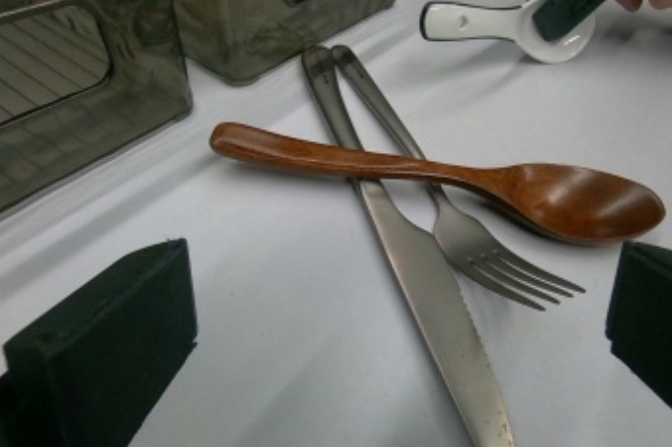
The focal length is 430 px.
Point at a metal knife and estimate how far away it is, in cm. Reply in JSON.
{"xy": [418, 262], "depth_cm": 15.7}
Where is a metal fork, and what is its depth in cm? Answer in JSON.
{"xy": [491, 264], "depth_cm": 16.0}
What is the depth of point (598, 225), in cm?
16.8
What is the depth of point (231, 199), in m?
0.174
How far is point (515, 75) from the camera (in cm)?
25.8
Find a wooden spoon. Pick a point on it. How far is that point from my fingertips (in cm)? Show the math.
Where the fingertips would meet: at (399, 254), depth ~ 11.4 cm
Wooden spoon: at (582, 203), depth ~ 17.3 cm
Ahead = object depth - fingertip depth = 17.3 - 11.4 = 5.9 cm
Right of the fingertips ~ 8.0 cm
Down from the fingertips ~ -1.7 cm
Distance = sqrt(ahead**2 + right**2 + down**2) = sqrt(5.9**2 + 8.0**2 + (-1.7)**2) = 10.1 cm
